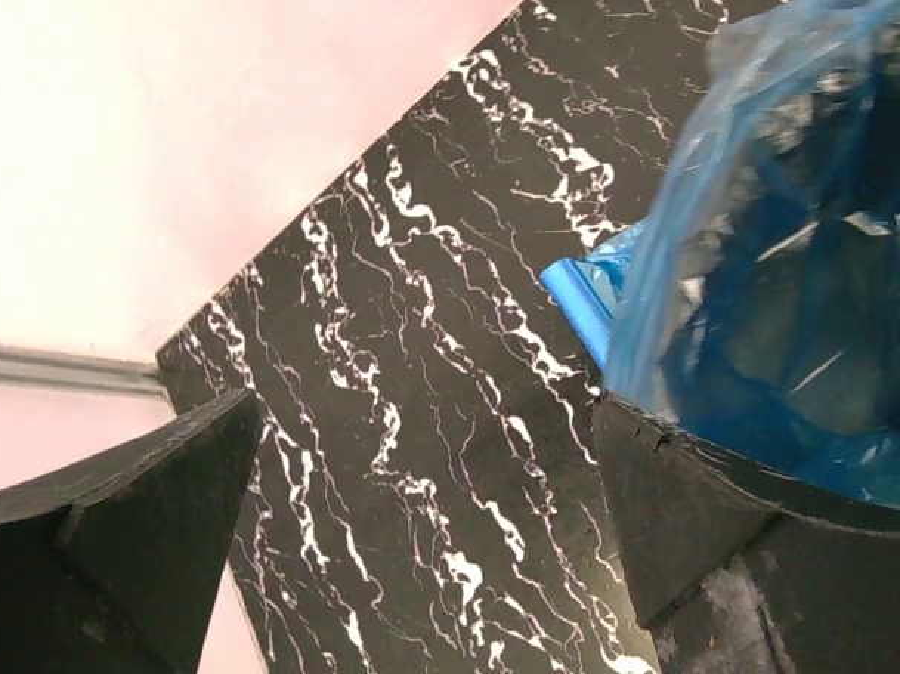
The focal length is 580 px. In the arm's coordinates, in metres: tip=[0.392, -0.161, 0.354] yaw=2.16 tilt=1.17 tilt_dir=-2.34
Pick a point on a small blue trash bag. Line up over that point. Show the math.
Small blue trash bag: pixel (750, 325)
Where the gripper would land: (621, 448)
Gap right in the picture ≈ 0.085 m
Gap up in the picture ≈ 0.042 m
Picture right, in the arm's axes = (cos(yaw), sin(yaw)) = (cos(2.16), sin(2.16)) = (-0.556, 0.831)
Picture up, in the arm's axes = (-sin(yaw), cos(yaw)) = (-0.831, -0.556)
Move = gap right × picture right + gap up × picture up = 0.085 × (-0.556, 0.831) + 0.042 × (-0.831, -0.556) = (-0.082, 0.047) m
Goal = tip + move = (0.392, -0.161) + (-0.082, 0.047) = (0.310, -0.114) m
Length of the move = √((-0.082)² + 0.047²) = 0.095 m
Lined up before the move (within 0.02 m)? 0.095 ≥ 0.02, so no
